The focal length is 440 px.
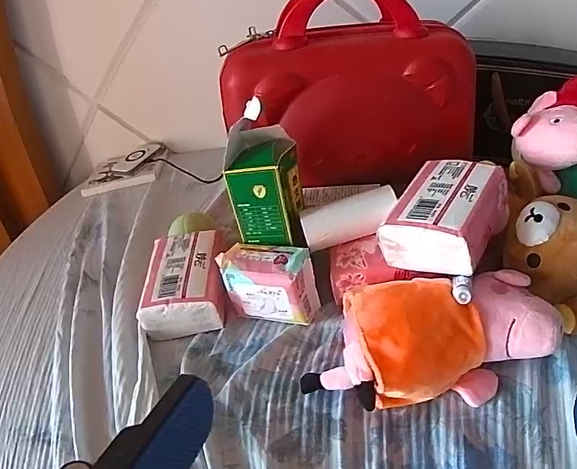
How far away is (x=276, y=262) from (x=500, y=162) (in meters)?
0.369

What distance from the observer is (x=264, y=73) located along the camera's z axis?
1.409 feet

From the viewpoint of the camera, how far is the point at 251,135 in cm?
40.6

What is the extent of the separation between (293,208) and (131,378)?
237 millimetres

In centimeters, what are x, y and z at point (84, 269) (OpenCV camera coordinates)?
(-28.2, 4.4, 56.0)

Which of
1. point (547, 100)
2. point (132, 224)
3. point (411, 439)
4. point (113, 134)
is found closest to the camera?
point (411, 439)

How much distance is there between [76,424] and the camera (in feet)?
1.231

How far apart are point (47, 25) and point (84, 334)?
21.42 inches

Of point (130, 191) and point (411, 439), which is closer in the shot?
point (411, 439)

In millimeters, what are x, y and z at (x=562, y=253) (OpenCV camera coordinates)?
(227, 15, 318)

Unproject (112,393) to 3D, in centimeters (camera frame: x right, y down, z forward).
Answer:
(-18.3, 15.2, 40.0)

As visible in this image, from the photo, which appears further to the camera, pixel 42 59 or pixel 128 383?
pixel 42 59

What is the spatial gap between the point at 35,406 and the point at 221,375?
0.222 metres

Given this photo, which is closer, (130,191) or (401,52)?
(401,52)

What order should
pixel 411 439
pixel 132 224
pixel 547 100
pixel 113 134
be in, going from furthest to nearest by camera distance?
pixel 113 134, pixel 132 224, pixel 547 100, pixel 411 439

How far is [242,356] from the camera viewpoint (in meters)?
0.414

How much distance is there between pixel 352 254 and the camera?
43.7cm

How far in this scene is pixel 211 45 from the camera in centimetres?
66.3

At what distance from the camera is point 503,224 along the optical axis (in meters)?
0.355

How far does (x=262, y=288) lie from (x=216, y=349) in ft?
0.257

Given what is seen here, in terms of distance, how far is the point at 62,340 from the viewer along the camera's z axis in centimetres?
46.3

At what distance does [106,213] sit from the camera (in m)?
0.662

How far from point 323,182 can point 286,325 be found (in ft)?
0.543
